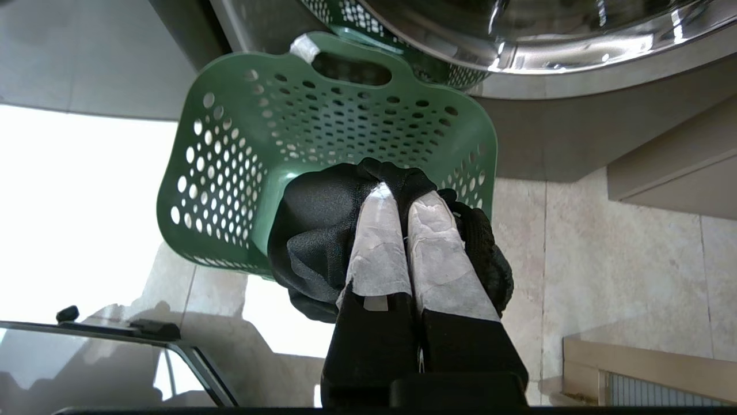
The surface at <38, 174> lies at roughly 72.9 cm from the camera.
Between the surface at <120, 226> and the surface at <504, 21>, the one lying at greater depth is the surface at <120, 226>.
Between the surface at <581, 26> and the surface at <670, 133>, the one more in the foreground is the surface at <581, 26>.
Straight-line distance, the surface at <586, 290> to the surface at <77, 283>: 95.0 cm.
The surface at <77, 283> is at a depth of 67.6 cm.
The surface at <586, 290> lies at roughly 72.4 cm from the camera.
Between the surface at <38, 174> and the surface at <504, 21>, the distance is 86.5 cm.
